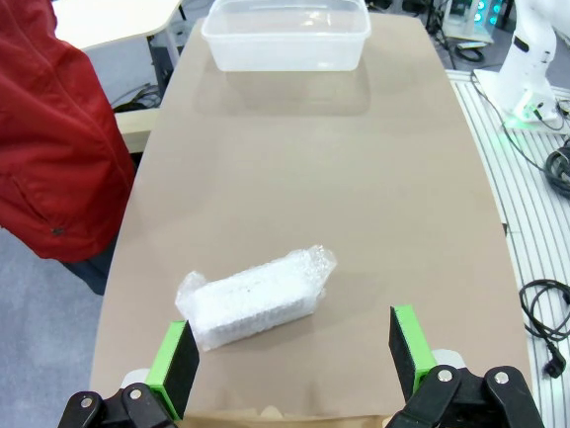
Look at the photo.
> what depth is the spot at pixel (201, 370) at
Roughly 41.1 cm.
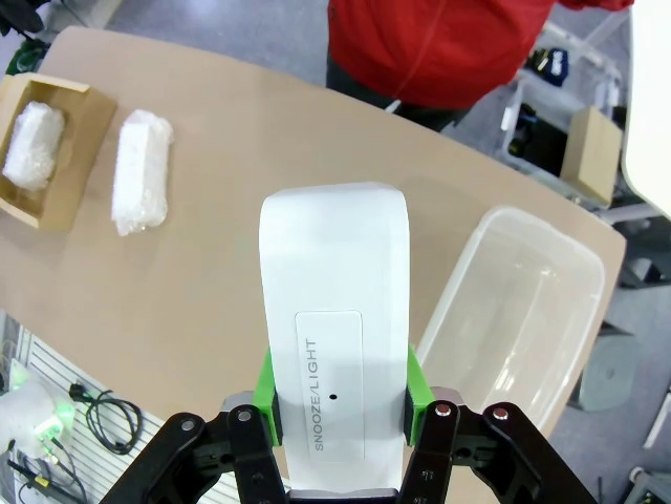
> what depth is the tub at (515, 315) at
Roughly 54.3 cm.
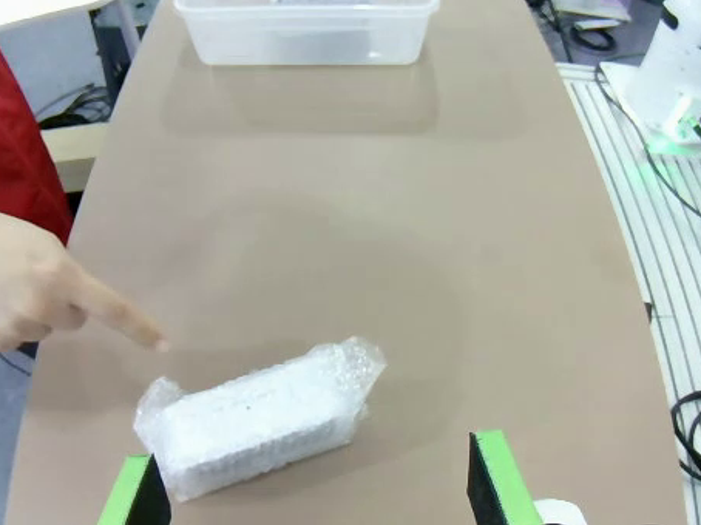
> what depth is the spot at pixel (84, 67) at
Roughly 216.0 cm.
